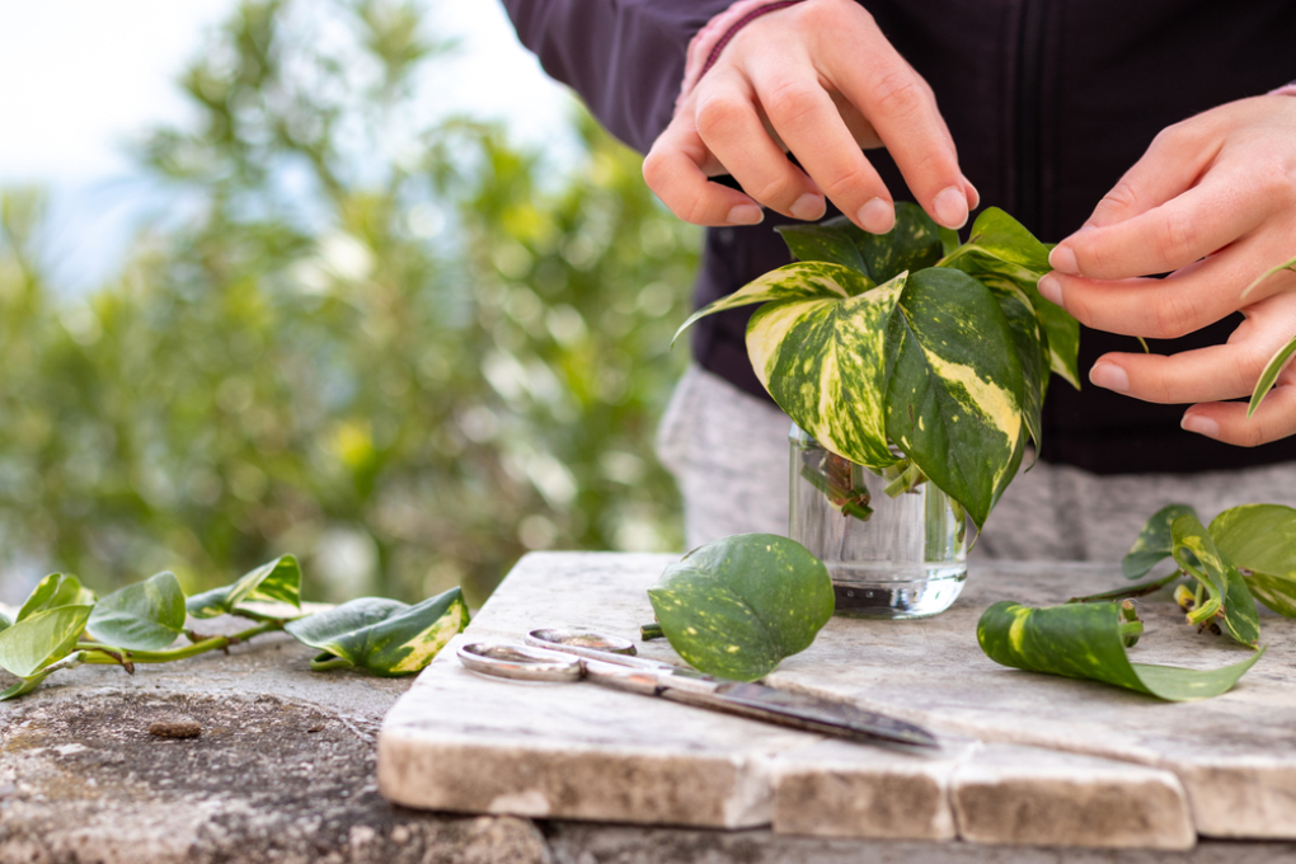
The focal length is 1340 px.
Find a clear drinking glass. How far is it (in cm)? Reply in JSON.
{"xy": [877, 535], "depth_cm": 53.7}
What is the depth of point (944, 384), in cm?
45.1
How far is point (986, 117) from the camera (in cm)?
68.4
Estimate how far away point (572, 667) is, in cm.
45.9
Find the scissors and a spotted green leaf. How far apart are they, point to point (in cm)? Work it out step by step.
Scissors: at (681, 685), depth ≈ 43.9 cm
Spotted green leaf: at (1092, 649), depth ≈ 42.8 cm
Offset across the image ≈ 13.2 cm
Depth offset = 43.9 - 42.8 = 1.1 cm
Straight-line distance = sqrt(offset across the image^2 + depth offset^2) = sqrt(13.2^2 + 1.1^2) = 13.2 cm
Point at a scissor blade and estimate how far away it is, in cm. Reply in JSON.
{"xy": [807, 713], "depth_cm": 41.3}
